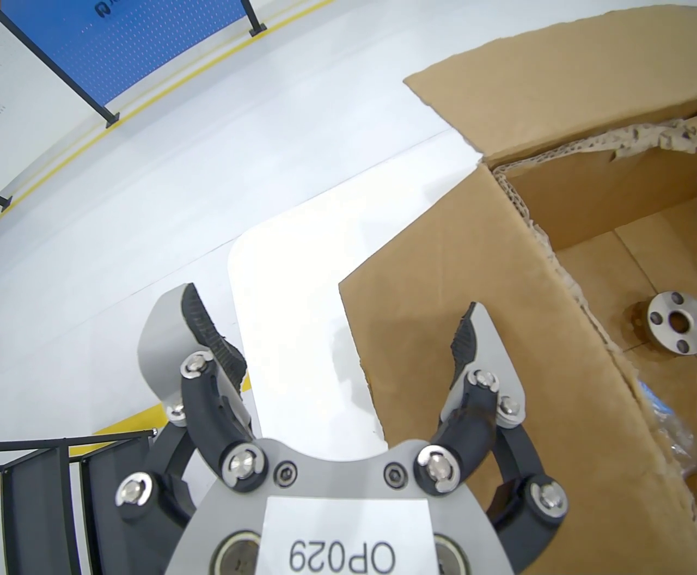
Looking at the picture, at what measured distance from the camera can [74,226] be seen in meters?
1.61

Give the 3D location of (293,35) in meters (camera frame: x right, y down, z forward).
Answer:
(-0.324, -1.844, 1.761)

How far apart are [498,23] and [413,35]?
1.550ft

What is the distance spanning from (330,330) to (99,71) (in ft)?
9.48

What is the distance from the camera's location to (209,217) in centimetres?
131.1

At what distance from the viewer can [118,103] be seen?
6.567 ft

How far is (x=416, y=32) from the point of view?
144.1cm

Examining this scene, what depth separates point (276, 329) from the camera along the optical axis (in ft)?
0.99

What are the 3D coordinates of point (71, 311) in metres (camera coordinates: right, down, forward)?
(-1.454, 0.097, 1.337)

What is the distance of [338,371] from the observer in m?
0.27

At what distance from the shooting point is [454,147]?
328 millimetres

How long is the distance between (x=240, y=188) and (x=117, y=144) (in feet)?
4.61

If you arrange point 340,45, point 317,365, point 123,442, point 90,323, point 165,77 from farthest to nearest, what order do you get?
point 165,77 > point 340,45 > point 90,323 > point 123,442 > point 317,365

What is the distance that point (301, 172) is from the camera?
126.1cm

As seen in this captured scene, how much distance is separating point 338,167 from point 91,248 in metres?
1.53

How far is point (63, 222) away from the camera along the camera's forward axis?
167.1 cm

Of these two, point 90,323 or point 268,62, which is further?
point 268,62

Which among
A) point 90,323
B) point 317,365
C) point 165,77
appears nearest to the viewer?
point 317,365

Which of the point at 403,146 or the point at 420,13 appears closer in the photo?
the point at 403,146

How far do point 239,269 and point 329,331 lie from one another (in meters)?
0.15

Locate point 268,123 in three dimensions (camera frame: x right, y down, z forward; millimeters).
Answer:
(-402, -974, 1461)

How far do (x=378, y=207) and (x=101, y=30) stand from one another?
8.955 ft
